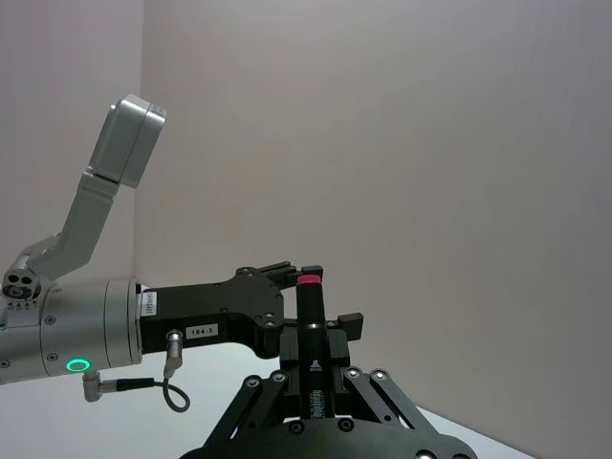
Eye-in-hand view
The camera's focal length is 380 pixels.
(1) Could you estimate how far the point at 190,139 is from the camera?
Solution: Roughly 75.8 cm from the viewpoint.
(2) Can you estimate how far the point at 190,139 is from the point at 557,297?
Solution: ~66.6 cm
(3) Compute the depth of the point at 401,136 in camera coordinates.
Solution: I'd estimate 46.1 cm.
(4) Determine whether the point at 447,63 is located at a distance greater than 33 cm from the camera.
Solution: yes
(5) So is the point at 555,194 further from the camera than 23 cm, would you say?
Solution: yes
